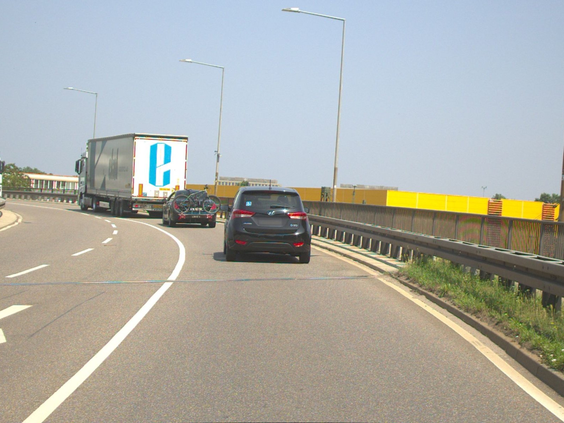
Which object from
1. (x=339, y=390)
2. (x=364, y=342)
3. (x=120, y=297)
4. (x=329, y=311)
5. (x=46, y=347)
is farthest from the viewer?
(x=120, y=297)

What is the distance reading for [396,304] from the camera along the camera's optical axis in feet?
55.4

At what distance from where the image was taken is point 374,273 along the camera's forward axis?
22897mm

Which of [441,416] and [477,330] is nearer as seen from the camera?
[441,416]

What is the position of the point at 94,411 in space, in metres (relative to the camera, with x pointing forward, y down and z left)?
(8.31, 1.37, 1.29)

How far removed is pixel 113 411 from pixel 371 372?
2.78 meters

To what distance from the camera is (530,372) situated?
10.4 metres

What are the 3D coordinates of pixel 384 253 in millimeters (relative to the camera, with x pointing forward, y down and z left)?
(28912, 1001, -2455)

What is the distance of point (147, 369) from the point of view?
10.4 meters

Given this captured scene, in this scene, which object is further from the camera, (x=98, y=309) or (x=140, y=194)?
(x=140, y=194)

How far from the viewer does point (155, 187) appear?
55.6 metres

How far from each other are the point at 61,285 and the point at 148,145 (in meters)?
37.8

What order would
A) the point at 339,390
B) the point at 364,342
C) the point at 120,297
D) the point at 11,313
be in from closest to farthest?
the point at 339,390 < the point at 364,342 < the point at 11,313 < the point at 120,297

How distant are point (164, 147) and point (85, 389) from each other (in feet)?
154

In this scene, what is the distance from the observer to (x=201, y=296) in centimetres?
1725

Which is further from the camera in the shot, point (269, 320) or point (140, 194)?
point (140, 194)

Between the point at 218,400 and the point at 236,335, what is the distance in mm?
3962

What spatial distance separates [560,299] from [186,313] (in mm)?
4829

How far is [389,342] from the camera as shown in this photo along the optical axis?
1251 cm

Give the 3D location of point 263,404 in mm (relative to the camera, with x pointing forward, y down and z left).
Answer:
(8713, 1385, 134)

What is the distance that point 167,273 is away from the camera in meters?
21.6

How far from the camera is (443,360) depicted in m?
11.2

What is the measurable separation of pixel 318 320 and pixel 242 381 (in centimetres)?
461
